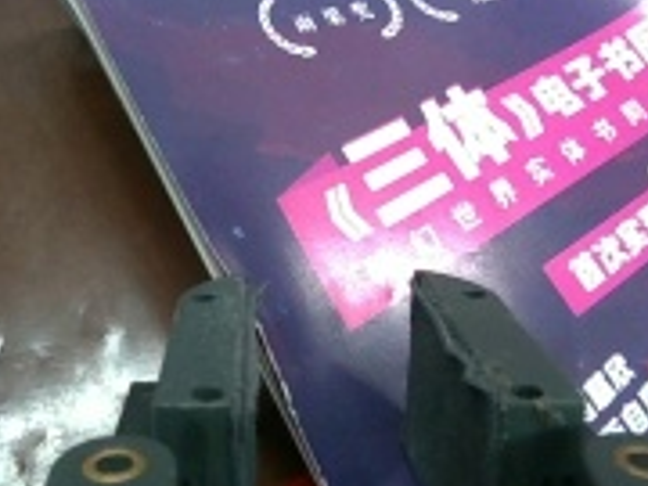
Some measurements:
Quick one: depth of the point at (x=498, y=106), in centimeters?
approx. 15.2 cm

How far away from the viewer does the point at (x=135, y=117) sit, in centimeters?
approx. 12.7 cm

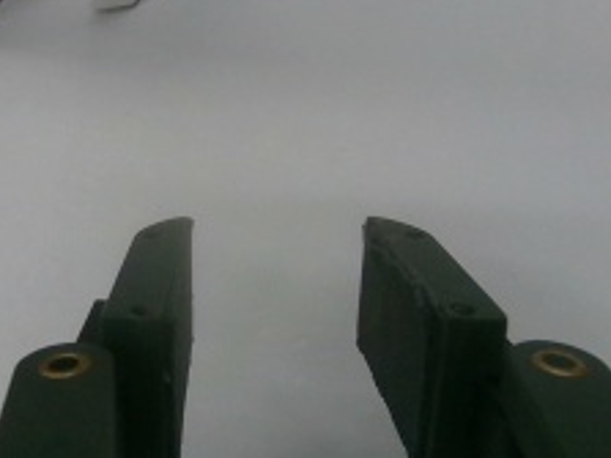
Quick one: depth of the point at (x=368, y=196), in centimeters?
approx. 16.3 cm

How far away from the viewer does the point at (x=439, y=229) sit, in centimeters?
approx. 15.5 cm

